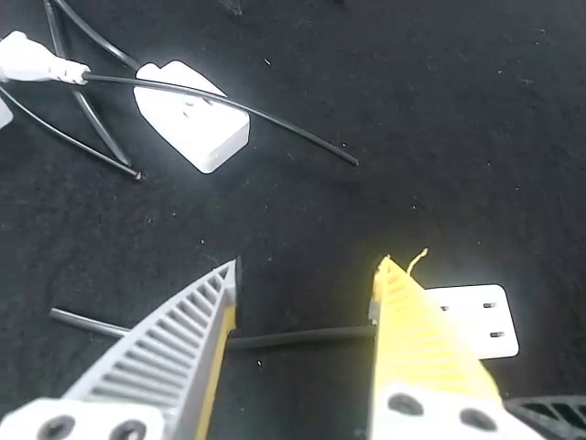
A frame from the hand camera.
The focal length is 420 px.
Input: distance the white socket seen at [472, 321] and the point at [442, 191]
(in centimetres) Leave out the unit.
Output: 7.0
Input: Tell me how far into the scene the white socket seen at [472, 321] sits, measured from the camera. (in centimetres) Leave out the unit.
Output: 17.1
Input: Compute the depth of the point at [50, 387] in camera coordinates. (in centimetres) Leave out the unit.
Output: 15.1
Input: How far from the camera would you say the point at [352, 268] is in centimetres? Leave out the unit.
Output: 18.9
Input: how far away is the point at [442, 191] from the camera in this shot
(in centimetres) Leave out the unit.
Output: 21.4
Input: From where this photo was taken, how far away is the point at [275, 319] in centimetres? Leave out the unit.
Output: 17.4
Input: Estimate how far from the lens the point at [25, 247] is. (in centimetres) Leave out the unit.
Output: 16.7
